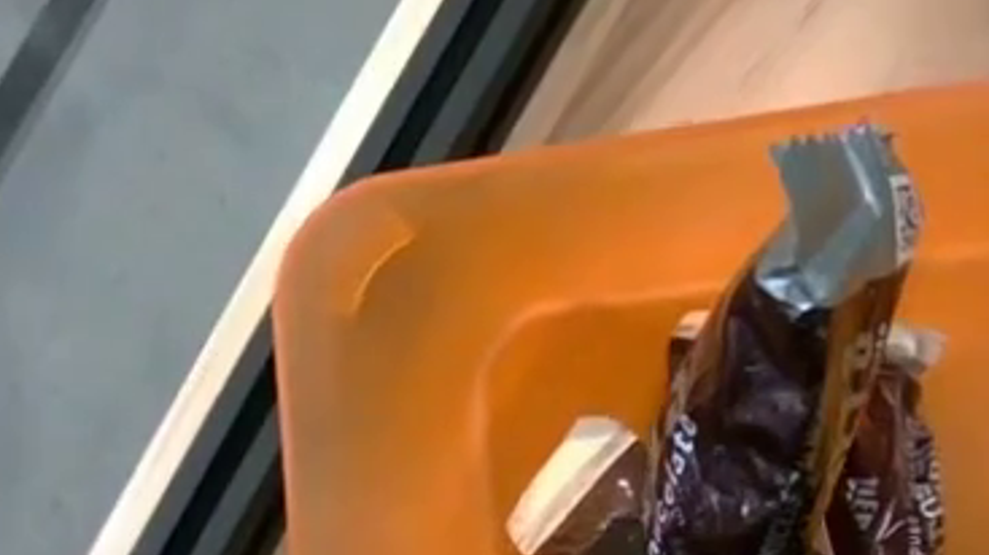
- Which side of the frame should the arm head for if it wants to touch the dark brown candy bar at (x=755, y=435): right or left?
(A) right
(B) left
- A
- Which way should I slide the crop box to centre the dark brown candy bar at (x=755, y=435), right or left?
(A) right
(B) left
- A
